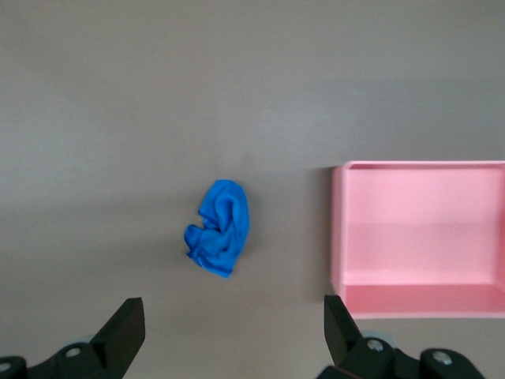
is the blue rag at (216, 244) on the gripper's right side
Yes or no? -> no
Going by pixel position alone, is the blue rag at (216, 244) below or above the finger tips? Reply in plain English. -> The blue rag at (216, 244) appears above the finger tips in the image.
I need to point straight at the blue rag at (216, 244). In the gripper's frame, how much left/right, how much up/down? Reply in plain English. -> The alignment correction needed for the blue rag at (216, 244) in the gripper frame is 4.8cm left and 6.6cm down.
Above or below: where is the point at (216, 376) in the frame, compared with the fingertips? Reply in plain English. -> The point at (216, 376) appears below the fingertips in the frame.
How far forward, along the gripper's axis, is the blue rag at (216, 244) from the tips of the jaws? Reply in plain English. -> The along-axis distance from the fingertips to the blue rag at (216, 244) works out to 33.0cm.
